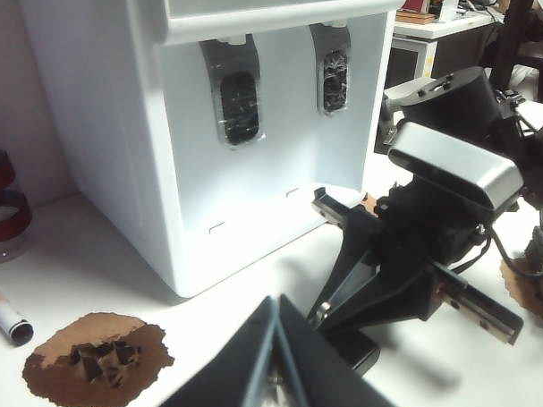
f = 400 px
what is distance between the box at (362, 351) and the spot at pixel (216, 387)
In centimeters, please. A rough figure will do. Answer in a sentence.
The vector from the box at (362, 351) to the spot at pixel (216, 387) has a length of 25 centimeters.
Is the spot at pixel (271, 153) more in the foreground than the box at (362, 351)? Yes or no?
no
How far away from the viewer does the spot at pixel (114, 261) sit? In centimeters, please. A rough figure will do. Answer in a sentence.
The distance between the lens and the spot at pixel (114, 261) is 41 centimeters.
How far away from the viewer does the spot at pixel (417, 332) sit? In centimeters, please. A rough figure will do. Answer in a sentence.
The spot at pixel (417, 332) appears at a camera distance of 33 centimeters.
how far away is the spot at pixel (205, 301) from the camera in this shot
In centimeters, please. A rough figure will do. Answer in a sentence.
The spot at pixel (205, 301) has a depth from the camera of 35 centimeters.
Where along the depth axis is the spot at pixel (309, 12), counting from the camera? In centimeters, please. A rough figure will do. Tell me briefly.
The depth of the spot at pixel (309, 12) is 30 centimeters.
